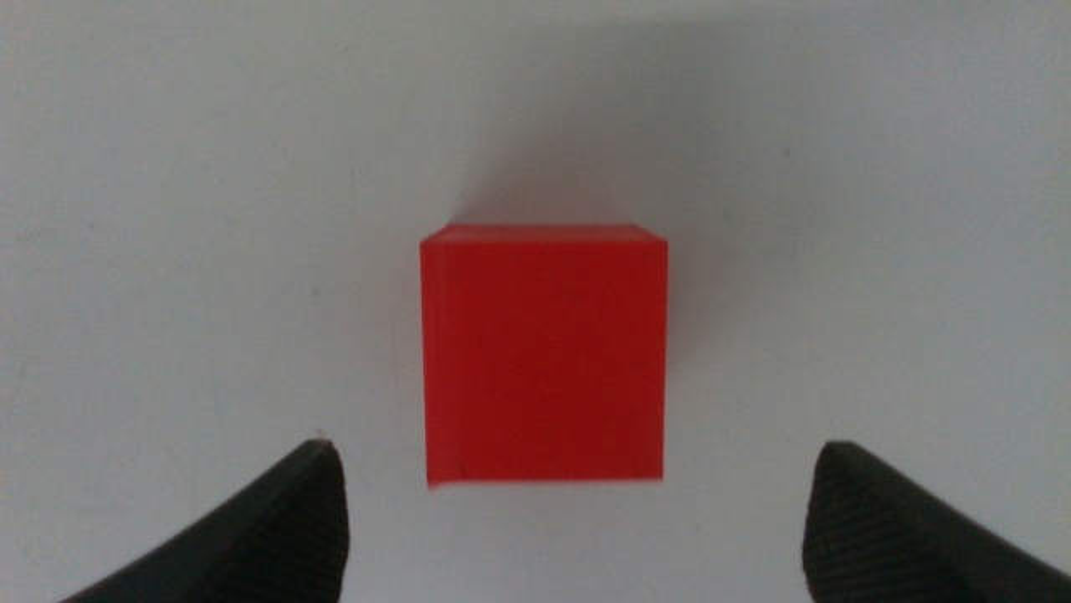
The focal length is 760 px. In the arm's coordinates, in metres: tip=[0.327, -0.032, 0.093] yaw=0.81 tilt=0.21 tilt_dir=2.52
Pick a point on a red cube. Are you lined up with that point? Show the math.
Red cube: at (544, 355)
Going straight down, the gripper lands at: (574, 431)
Offset right in the picture ≈ -0.006 m
Offset up in the picture ≈ 0.015 m
Picture right, in the arm's axes = (cos(yaw), sin(yaw)) = (cos(0.81), sin(0.81)) = (0.689, 0.724)
Picture up, in the arm's axes = (-sin(yaw), cos(yaw)) = (-0.724, 0.689)
Move = offset right * picture right + offset up * picture up = -0.006 * (0.689, 0.724) + 0.015 * (-0.724, 0.689) = (-0.015, 0.006) m
Goal = tip + move = (0.327, -0.032) + (-0.015, 0.006) = (0.312, -0.026) m
Length of the move = sqrt((-0.015)^2 + 0.006^2) = 0.016 m
Lined up (within 0.02 m)? 0.016 < 0.02, so yes
